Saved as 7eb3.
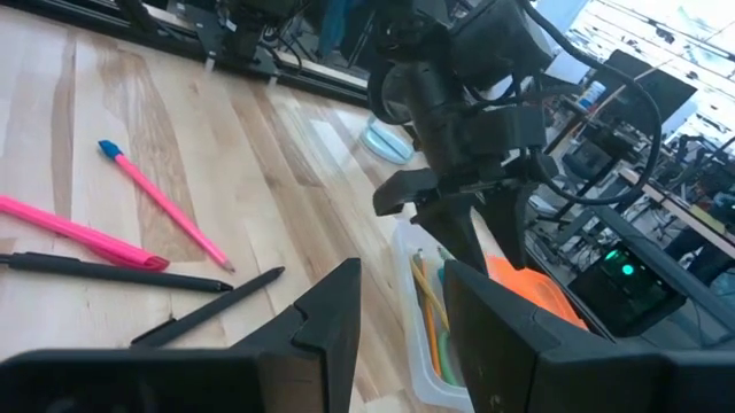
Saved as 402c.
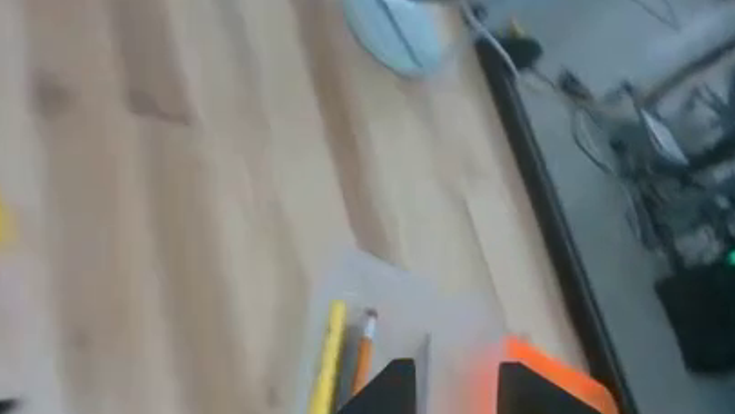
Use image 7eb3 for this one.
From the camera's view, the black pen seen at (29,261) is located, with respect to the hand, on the left.
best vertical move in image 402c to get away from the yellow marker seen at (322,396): up
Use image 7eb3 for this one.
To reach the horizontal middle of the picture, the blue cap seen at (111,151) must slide right.
